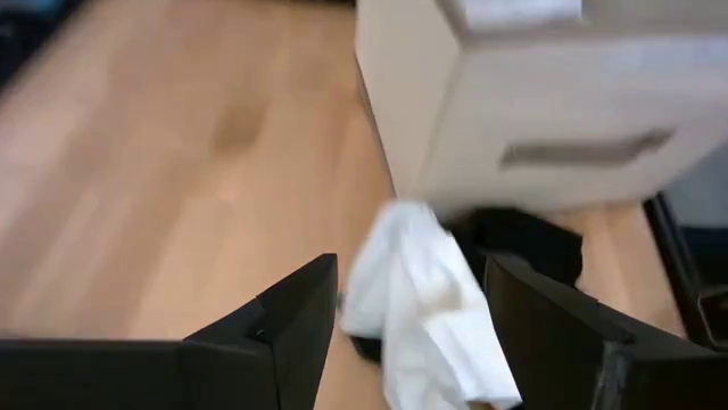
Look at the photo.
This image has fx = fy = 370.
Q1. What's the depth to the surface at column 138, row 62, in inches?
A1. 18.1 inches

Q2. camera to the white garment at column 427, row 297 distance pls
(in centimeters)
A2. 24.0 centimeters

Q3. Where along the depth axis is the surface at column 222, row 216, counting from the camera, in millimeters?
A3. 354 millimeters

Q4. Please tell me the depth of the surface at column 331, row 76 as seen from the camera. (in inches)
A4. 18.7 inches

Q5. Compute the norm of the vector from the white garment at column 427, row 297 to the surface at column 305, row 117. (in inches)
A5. 10.9 inches

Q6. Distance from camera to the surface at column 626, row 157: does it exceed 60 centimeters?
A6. No

